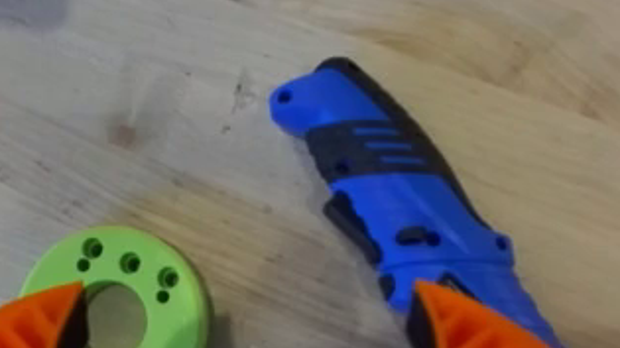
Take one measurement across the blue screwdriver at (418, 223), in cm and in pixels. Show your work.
Physical size ≈ 4.9 cm
Endpoints: (367, 260), (463, 192)
Size in the image = √((463 − 367)² + (260 − 192)²) = 118 px
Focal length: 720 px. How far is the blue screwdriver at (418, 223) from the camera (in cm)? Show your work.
Depth = focal length × physical size / size in the image = 720 × 4.9 / 118 = 29.9 cm
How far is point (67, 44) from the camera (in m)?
0.364
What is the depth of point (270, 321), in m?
0.332
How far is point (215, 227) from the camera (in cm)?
34.1
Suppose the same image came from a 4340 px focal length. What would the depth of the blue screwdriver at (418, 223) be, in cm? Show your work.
Depth = focal length × physical size / size in the image = 4340 × 4.9 / 118 = 180.2 cm
